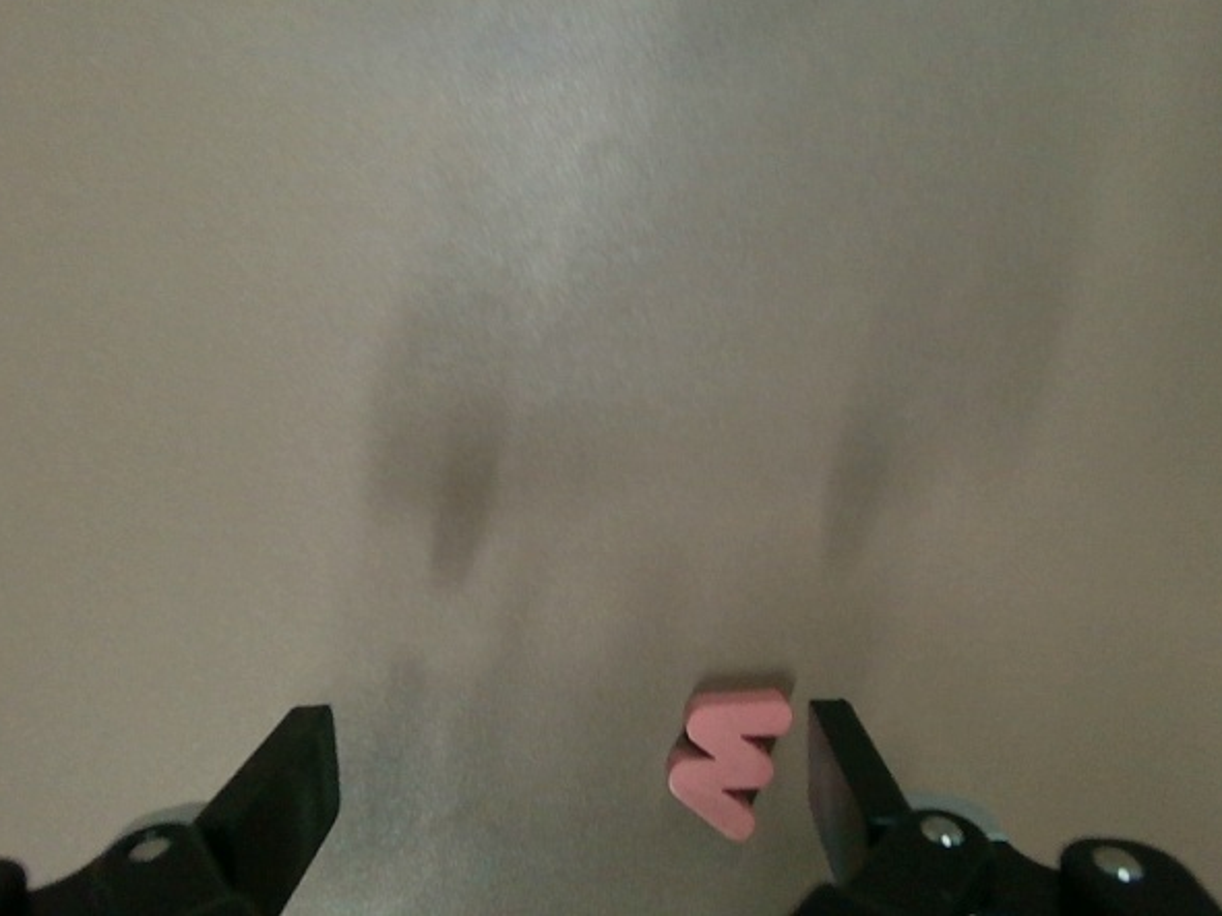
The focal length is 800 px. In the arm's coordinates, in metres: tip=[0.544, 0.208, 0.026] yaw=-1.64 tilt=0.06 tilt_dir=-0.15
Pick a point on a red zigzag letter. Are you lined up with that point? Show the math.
Red zigzag letter: at (716, 782)
Where the gripper would land: (581, 659)
Gap right in the picture ≈ 0.032 m
Gap up in the picture ≈ -0.029 m
Picture right, in the arm's axes = (cos(yaw), sin(yaw)) = (cos(-1.64), sin(-1.64)) = (-0.069, -0.998)
Picture up, in the arm's axes = (-sin(yaw), cos(yaw)) = (0.998, -0.069)
Move = gap right × picture right + gap up × picture up = 0.032 × (-0.069, -0.998) + (-0.029) × (0.998, -0.069) = (-0.031, -0.030) m
Target = tip + move = (0.544, 0.208) + (-0.031, -0.030) = (0.513, 0.178) m
Distance to move = √((-0.031)² + (-0.030)²) = 0.043 m
Lined up (within 0.02 m)? 0.043 ≥ 0.02, so no
